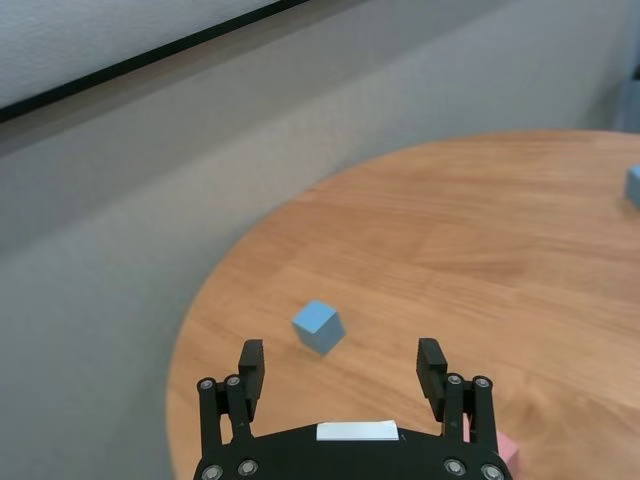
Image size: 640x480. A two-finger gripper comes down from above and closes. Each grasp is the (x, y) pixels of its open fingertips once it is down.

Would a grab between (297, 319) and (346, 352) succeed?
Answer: Yes

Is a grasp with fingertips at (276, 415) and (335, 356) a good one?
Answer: No

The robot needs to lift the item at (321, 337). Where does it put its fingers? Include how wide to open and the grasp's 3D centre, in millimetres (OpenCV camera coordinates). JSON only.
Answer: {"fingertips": [[276, 340], [358, 347]], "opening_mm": 79, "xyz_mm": [0, 87, 342]}

